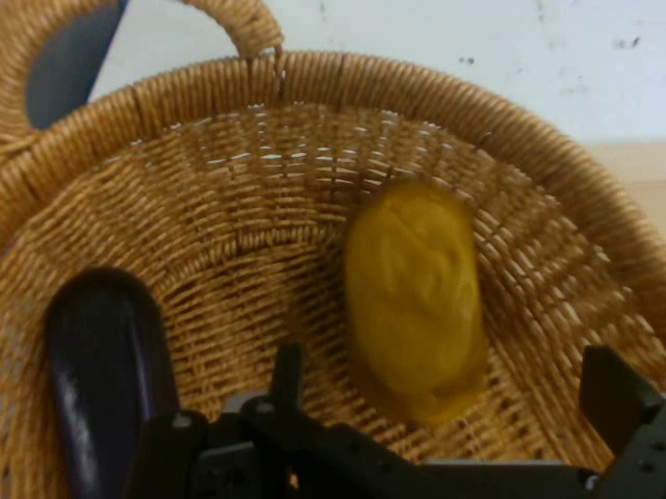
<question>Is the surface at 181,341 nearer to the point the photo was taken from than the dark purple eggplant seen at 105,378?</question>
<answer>Nope</answer>
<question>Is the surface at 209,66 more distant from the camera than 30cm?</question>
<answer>Nope</answer>
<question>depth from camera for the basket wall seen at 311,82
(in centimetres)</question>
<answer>About 22.7cm</answer>
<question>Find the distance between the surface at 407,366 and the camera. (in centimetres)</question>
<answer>About 20.5cm</answer>
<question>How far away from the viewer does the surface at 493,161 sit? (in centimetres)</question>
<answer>About 23.0cm</answer>
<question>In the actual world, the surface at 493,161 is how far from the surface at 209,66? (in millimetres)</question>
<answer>About 107mm</answer>
